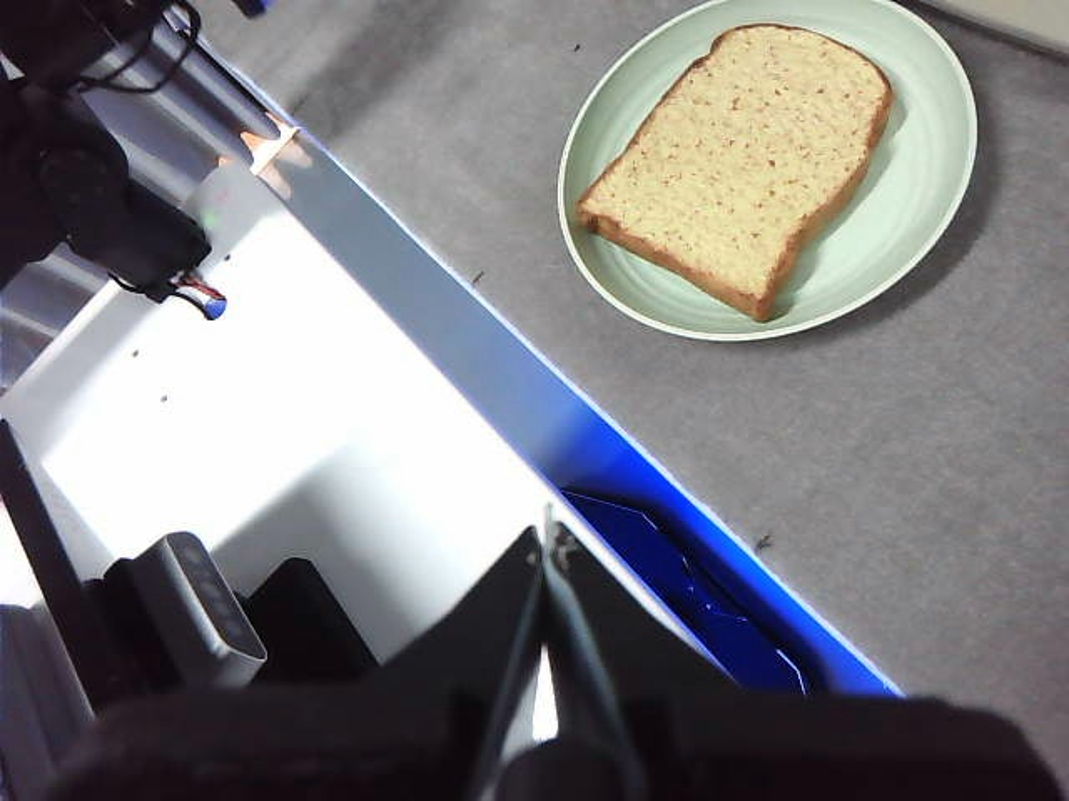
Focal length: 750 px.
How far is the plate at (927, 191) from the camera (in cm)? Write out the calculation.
Actual span ≈ 20.4 cm
Edges: (560, 171), (972, 171)
Apparent span = 972 - 560 = 412 px
Depth = focal length × actual span / apparent span = 750 × 20.4 / 412 = 37.1 cm
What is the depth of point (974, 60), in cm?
36.7
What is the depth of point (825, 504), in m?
0.331
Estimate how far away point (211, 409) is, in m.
0.477
